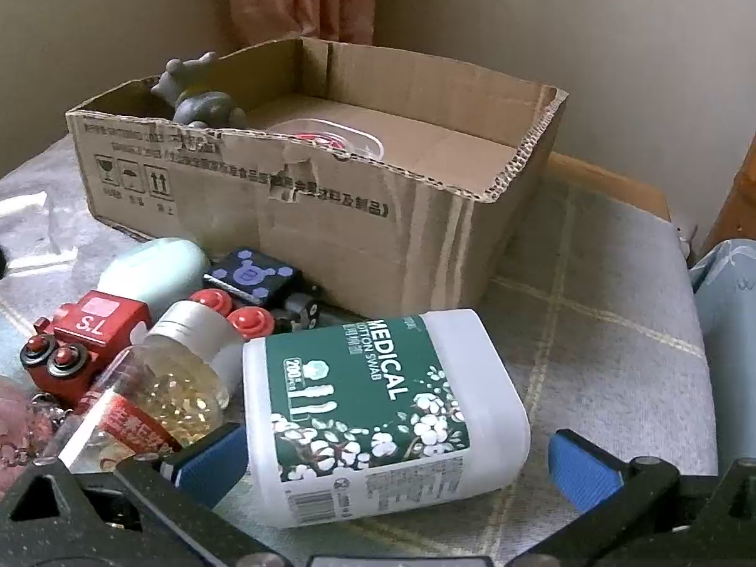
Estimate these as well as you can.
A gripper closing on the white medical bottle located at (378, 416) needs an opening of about 8.1 cm.
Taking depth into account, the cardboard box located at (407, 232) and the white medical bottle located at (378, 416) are 7.1 cm apart.
